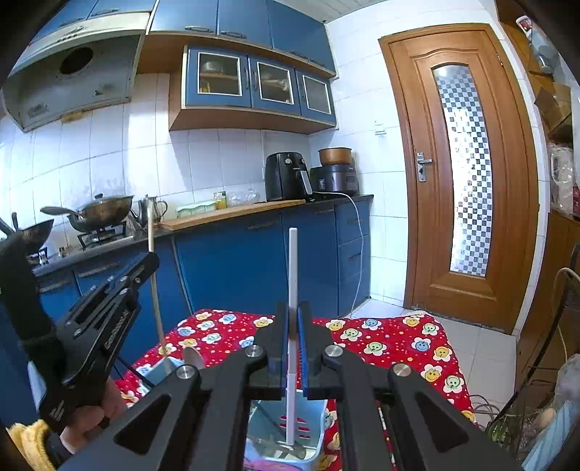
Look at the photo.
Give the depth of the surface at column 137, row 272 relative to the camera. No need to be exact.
About 158 mm
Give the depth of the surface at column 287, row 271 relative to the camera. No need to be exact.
About 1011 mm
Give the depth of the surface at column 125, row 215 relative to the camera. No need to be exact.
About 727 mm
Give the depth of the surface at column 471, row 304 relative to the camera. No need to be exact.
About 1008 mm
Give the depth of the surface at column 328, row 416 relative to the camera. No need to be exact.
About 223 mm
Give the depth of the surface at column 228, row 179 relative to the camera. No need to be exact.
About 1285 mm
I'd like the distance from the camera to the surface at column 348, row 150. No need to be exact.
About 1310 mm
